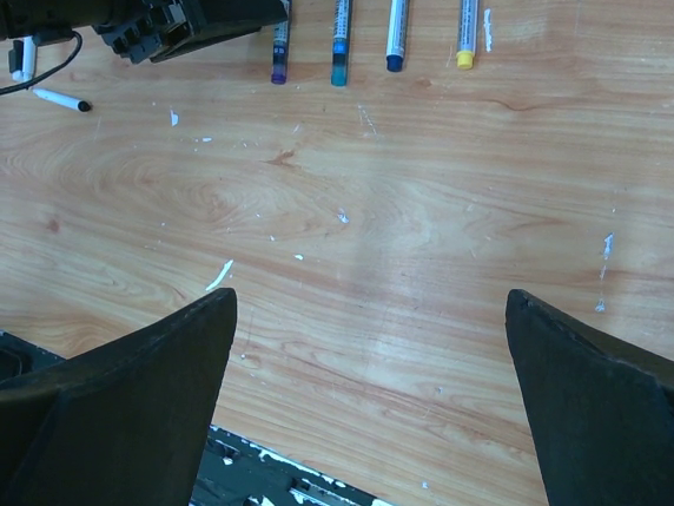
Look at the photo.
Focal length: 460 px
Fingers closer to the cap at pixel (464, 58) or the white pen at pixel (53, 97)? the cap
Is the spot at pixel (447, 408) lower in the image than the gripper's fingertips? yes
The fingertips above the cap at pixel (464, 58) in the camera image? no
